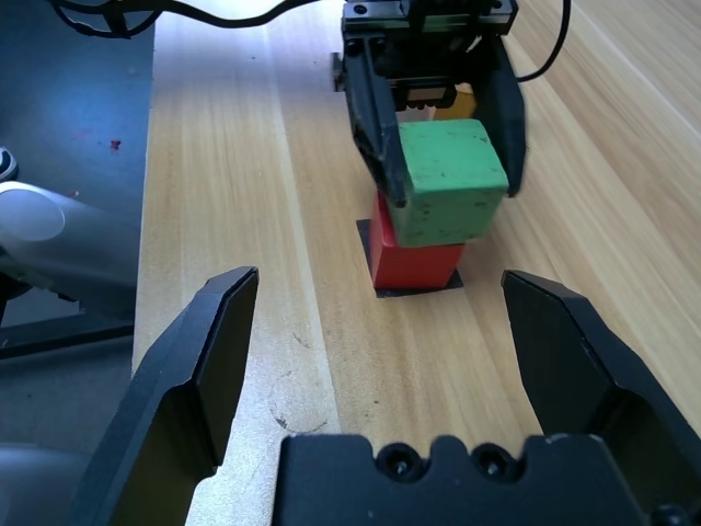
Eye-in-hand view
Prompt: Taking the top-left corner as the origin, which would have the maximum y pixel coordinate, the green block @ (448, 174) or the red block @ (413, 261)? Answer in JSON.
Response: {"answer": "the red block"}

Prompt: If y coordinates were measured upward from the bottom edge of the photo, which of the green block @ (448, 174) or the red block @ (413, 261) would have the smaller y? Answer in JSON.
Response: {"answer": "the red block"}

